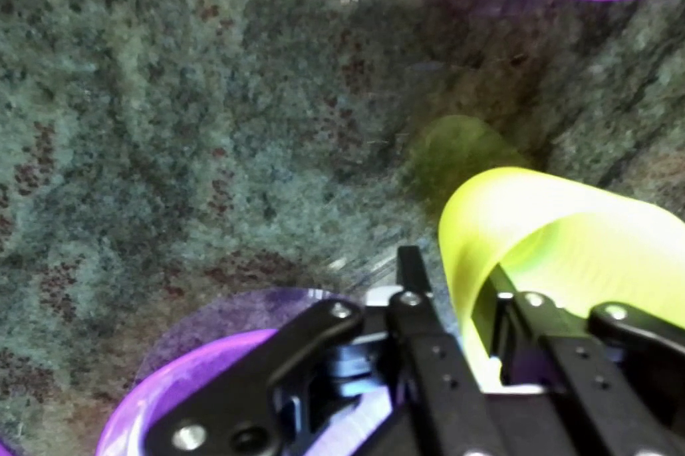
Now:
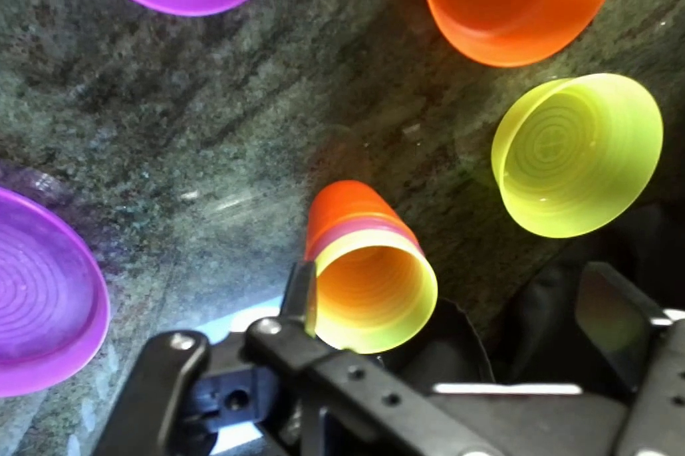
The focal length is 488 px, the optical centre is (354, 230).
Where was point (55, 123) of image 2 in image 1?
[373, 226]
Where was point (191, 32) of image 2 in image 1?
[560, 43]
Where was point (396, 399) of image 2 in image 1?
on the gripper
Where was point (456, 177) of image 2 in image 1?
out of view
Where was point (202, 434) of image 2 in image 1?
on the gripper
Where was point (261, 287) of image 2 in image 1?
hidden
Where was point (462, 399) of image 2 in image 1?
on the gripper
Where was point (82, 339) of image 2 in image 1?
out of view
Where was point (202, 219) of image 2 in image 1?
hidden
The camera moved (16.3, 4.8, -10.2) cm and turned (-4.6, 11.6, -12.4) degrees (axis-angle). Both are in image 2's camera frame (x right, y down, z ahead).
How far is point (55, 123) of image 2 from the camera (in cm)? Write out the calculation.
Match in image 1: (373, 226)
Lens distortion: small
With the camera's turn undone = (373, 226) rotated by (4.6, -11.6, 12.4) degrees = (279, 180)
Shift in x = 279 - 55 = 224 px
Pixels from centre = 279 - 354 = -75 px
Depth = (focal length · move right - pixels from centre · move ahead) / shift = (488 · 16.3 - (-75) · (-10.2)) / 224 = (7954.4 - 765) / 224 = 7189.4 / 224 = 32.1 cm
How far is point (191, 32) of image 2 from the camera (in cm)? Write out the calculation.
Match in image 1: (560, 43)
Lens distortion: small
With the camera's turn undone = (560, 43) rotated by (4.6, -11.6, 12.4) degrees = (493, 49)
Shift in x = 493 - 191 = 302 px
Pixels from centre = 493 - 354 = 139 px
Depth = (focal length · move right - pixels from centre · move ahead) / shift = (488 · 16.3 - 139 · (-10.2)) / 302 = (7954.4 - (-1417.8)) / 302 = 9372.2 / 302 = 31.0 cm
